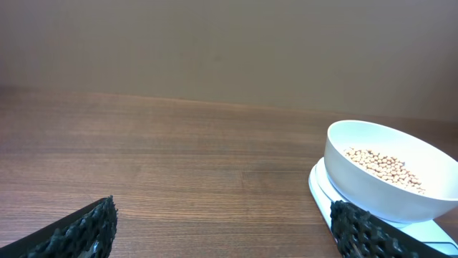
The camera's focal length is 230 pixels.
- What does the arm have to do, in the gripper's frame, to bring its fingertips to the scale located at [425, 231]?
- 250 mm right, 174 mm down and 136 mm forward
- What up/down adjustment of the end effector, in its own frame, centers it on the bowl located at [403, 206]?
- 109 mm down
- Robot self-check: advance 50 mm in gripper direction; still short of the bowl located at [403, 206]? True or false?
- true
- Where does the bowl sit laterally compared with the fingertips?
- 185 mm right
